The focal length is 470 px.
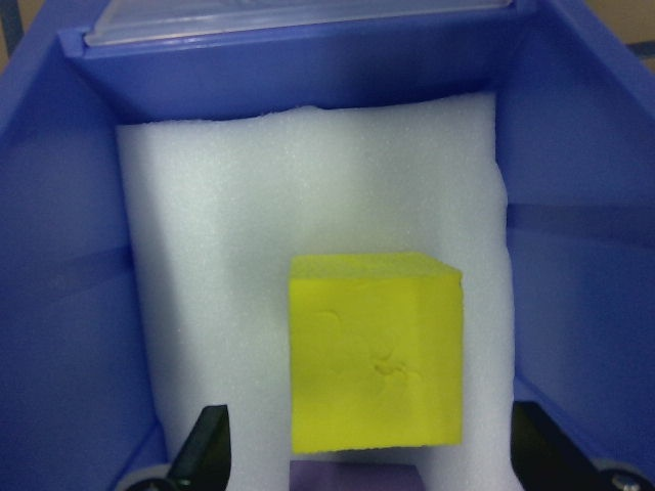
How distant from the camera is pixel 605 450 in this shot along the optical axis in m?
0.16

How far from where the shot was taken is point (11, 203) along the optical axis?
13.9cm

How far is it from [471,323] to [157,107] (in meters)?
0.17

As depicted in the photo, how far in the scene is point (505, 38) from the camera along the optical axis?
0.19m

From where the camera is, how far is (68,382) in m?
0.16

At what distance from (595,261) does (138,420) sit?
0.19 metres

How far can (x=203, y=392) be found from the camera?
0.22m

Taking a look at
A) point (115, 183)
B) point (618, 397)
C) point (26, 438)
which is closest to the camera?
point (26, 438)

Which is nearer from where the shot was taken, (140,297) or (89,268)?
(89,268)

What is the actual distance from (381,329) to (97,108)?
14.4 cm

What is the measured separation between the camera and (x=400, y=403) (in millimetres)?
163

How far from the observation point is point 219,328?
21.7 cm

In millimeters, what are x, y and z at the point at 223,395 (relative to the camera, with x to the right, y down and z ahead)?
(-50, 69, 220)

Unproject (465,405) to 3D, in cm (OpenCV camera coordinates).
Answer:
(6.3, 7.6, 22.5)

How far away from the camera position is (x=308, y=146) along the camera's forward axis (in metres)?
0.21

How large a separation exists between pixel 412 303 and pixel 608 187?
0.235 feet

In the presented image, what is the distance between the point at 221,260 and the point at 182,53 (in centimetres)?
8.7

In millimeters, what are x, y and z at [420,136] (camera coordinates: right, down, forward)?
(40, -50, 215)

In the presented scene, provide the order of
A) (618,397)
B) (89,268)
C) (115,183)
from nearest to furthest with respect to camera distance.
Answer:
1. (618,397)
2. (89,268)
3. (115,183)

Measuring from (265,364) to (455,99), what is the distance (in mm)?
149

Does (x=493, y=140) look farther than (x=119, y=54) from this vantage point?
Yes

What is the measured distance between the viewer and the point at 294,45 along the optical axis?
0.18m

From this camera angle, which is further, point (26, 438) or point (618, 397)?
point (618, 397)
